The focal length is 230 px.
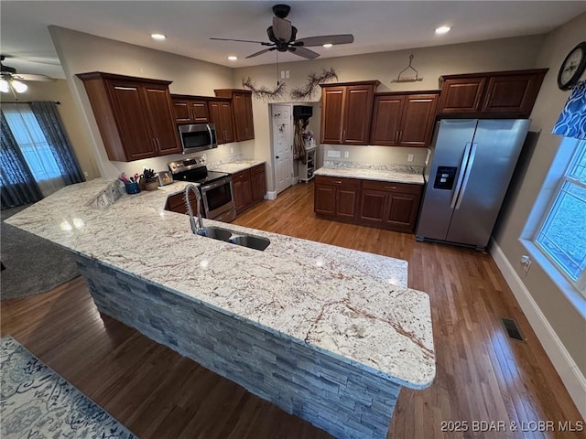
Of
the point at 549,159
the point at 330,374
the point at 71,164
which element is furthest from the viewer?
the point at 71,164

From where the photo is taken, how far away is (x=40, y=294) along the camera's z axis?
2.59 m

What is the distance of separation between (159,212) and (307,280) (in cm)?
165

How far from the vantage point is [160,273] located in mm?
1212

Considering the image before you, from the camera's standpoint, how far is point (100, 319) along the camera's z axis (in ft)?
7.22

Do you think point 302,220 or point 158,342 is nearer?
point 158,342

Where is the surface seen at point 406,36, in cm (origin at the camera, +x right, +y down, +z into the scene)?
(139, -225, 280)

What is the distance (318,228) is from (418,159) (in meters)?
2.04

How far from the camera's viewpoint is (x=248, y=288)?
43.2 inches

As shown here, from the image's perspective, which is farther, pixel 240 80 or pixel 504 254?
pixel 240 80

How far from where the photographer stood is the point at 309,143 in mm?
6516

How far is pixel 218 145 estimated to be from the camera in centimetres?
428

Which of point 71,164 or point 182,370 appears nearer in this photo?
point 182,370

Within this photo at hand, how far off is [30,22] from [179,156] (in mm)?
1904

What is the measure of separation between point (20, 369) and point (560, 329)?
4.32 metres

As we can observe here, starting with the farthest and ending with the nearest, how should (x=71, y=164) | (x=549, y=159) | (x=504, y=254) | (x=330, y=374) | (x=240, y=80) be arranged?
(x=71, y=164), (x=240, y=80), (x=504, y=254), (x=549, y=159), (x=330, y=374)

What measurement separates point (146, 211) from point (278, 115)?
3.81 metres

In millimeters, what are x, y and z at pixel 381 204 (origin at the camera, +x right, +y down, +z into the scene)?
(1475, -252, 3814)

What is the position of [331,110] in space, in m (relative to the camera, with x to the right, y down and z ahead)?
(0.65, -1.83, 3.81)

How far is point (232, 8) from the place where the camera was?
6.64 feet

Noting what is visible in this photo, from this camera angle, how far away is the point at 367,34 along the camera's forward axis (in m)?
2.73

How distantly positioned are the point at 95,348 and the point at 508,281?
4.25 metres

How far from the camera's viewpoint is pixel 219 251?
1413 mm
